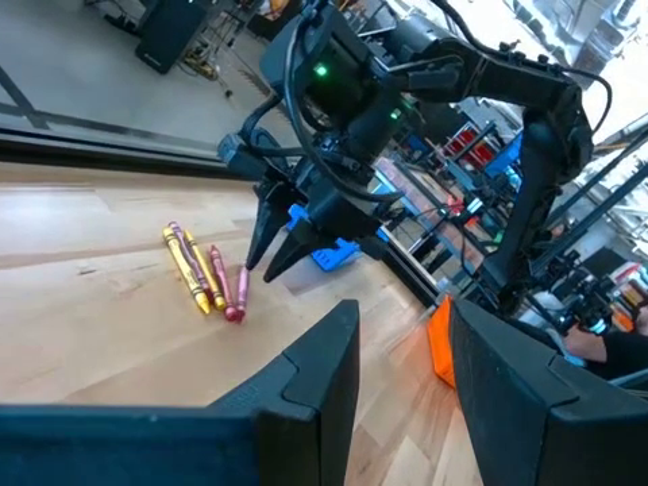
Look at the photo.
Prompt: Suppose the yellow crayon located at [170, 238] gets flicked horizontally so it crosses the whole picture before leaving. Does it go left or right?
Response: right

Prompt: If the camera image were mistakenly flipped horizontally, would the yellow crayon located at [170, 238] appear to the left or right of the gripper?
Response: right

